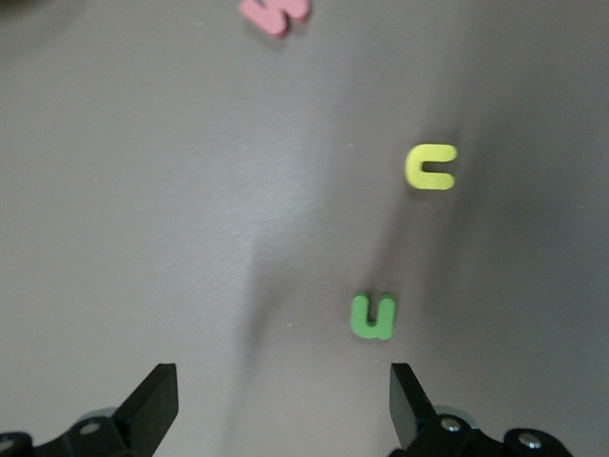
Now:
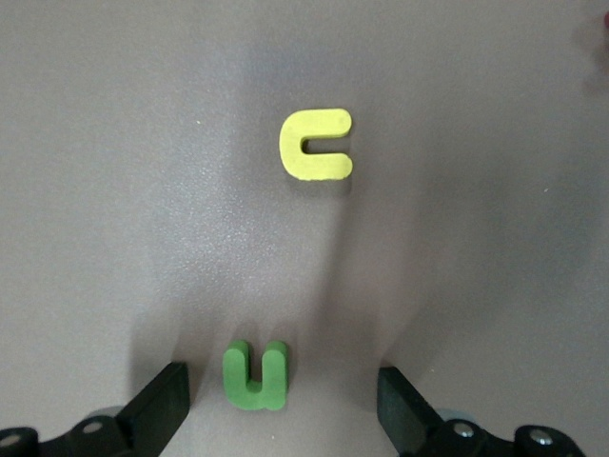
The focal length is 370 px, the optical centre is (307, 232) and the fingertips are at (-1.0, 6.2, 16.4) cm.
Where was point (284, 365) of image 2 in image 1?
[393, 310]
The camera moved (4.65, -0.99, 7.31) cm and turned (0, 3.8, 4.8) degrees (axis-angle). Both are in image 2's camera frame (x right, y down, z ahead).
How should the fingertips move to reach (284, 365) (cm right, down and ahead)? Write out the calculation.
In image 1: (393, 310)
Lens distortion: small
Corrected for the turn = (393, 310) rotated by (0, -3.8, -4.8) degrees = (374, 303)
Disparity in x = 374 − 284 = 90 px
Pixels from centre = 374 − 307 = 67 px
Depth = (focal length × move right − pixels from centre × move ahead) ÷ disparity = (370 × 4.65 − 67 × 7.31) ÷ 90 = (1720.5 − 489.77) ÷ 90 = 1230.73 ÷ 90 = 13.7 cm
Right of the camera = (x − centre x) × depth ÷ focal length = (284 − 307) × 13.7 ÷ 370 = -0.9 cm
Down from the camera = (y − centre y) × depth ÷ focal length = (365 − 232) × 13.7 ÷ 370 = 4.9 cm
Offset = (right, down, depth) − fingertips = (-0.9, 4.9, 13.7) − (-1.0, 6.2, 16.4) = (0.1, -1.3, -2.7) cm
Between the fingers? maybe
